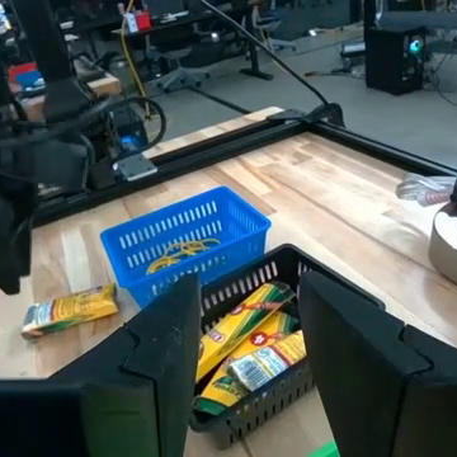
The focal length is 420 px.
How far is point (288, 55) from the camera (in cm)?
473.6
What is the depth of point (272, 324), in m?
0.326
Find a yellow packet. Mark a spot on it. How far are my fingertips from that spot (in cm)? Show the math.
Where the fingertips would meet: pixel (258, 297), depth ≈ 10.9 cm
Yellow packet: pixel (56, 315), depth ≈ 40.3 cm
Ahead = object depth − fingertip depth = 40.3 − 10.9 = 29.4 cm
Right of the fingertips ≈ -16.8 cm
Down from the fingertips ≈ 6.8 cm
Total distance = √(ahead² + right² + down²) = √(29.4² + (-16.8)² + 6.8²) = 34.5 cm
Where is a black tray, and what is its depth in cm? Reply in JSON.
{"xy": [281, 265], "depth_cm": 36.7}
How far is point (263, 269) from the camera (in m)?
0.361
